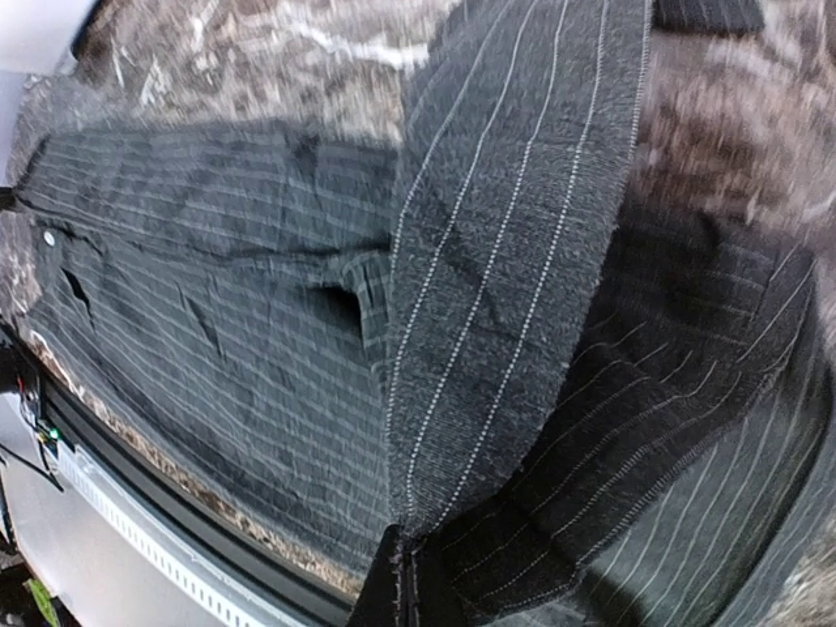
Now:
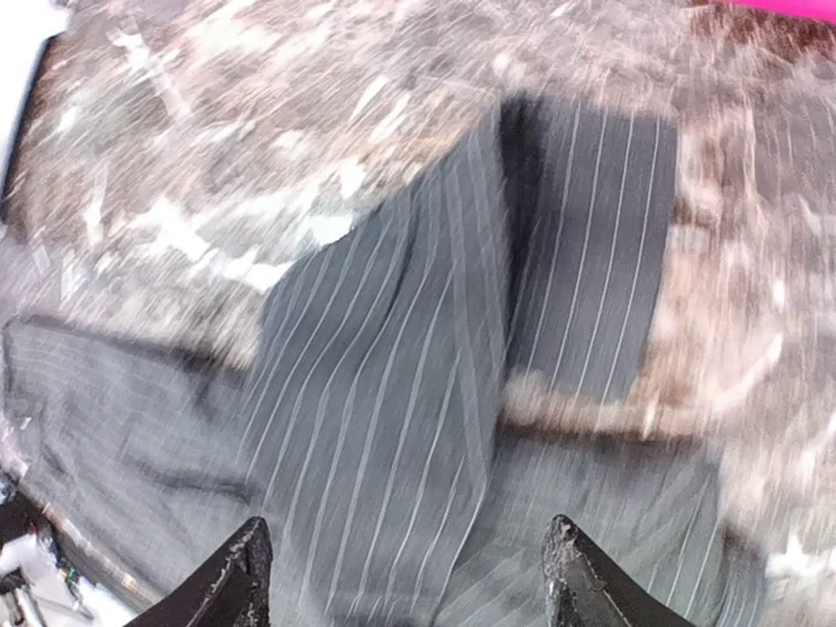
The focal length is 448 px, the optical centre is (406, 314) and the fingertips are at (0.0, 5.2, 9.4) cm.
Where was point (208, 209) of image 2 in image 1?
[336, 5]
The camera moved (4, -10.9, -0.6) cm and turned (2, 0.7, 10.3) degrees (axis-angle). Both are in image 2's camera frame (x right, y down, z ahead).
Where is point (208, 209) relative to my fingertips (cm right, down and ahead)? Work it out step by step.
In image 1: (336, 5)
Lens distortion: too large to triangulate
Depth: about 23.9 cm
Right of the camera: about -11.5 cm
Down from the camera: about -6.1 cm
From the fingertips = (right, down, depth) - fingertips = (-11.5, -6.1, 23.9) - (0.0, 5.2, 9.4) = (-11.5, -11.3, 14.5) cm
Is that point where the fingertips would close? no
